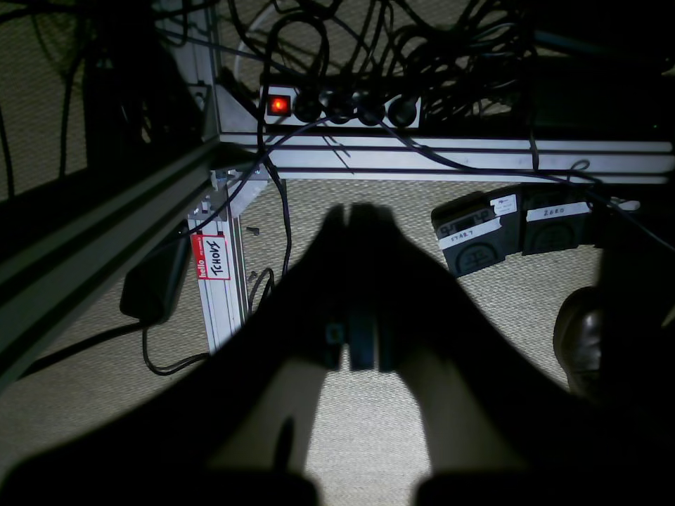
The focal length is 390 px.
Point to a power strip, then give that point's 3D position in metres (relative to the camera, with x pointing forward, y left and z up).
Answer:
(340, 105), at (0.480, -0.005, 0.183)

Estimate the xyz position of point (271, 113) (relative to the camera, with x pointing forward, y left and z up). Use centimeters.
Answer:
(48.6, 8.1, 17.3)

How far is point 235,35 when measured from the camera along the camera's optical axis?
464 millimetres

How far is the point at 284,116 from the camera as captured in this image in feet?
1.594

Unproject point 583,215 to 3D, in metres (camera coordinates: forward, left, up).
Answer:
(0.521, -0.350, 0.054)

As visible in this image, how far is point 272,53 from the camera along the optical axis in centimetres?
48.1

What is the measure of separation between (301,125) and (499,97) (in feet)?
0.817

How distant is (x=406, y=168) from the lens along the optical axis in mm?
499

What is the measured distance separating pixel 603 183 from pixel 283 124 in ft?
1.395

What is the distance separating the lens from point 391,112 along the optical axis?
48.2 cm

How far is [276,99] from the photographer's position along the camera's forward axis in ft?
1.580

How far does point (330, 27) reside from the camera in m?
0.474

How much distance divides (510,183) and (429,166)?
128mm

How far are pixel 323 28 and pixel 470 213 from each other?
1.019 ft

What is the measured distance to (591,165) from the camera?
0.474 meters
